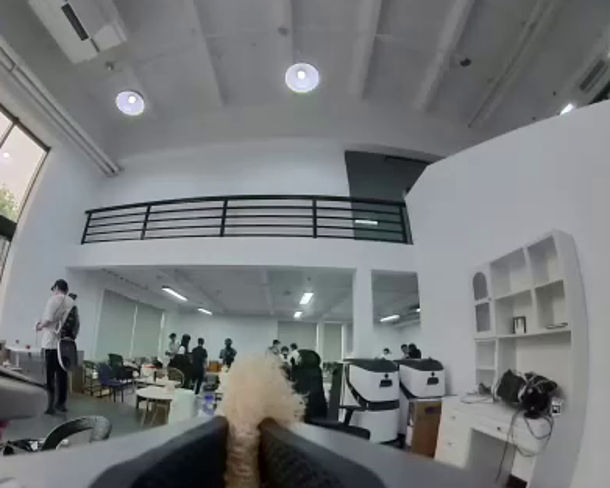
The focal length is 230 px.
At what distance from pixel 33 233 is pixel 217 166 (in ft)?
11.944

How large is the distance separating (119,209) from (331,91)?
16.204 feet

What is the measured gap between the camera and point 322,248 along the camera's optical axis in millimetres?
3801

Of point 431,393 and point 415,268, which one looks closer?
point 431,393

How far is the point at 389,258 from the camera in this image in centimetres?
384.3

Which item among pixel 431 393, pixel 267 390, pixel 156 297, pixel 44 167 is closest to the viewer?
pixel 267 390

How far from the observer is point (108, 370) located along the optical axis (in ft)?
10.882

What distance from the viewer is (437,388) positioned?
2.275 meters

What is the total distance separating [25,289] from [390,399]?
5474 mm

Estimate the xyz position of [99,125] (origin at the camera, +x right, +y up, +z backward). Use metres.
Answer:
(-4.189, 2.915, -3.822)

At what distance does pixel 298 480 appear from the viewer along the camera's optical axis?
58 millimetres

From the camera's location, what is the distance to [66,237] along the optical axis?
10.216 ft

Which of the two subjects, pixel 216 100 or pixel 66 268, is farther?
pixel 216 100

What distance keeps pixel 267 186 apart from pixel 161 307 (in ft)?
13.499

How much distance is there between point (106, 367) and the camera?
3315 mm

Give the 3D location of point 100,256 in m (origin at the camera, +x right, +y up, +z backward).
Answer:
(-3.666, -0.040, -3.290)

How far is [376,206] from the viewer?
4.476m

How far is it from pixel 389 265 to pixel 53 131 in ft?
21.640

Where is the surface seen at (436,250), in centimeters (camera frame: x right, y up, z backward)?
(180.2, -2.7, -321.7)

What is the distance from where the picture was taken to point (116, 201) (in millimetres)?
3985

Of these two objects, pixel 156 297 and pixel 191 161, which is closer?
pixel 191 161

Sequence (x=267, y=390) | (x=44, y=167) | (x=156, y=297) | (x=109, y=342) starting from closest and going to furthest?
(x=267, y=390)
(x=44, y=167)
(x=109, y=342)
(x=156, y=297)

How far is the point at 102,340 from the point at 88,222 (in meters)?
2.671
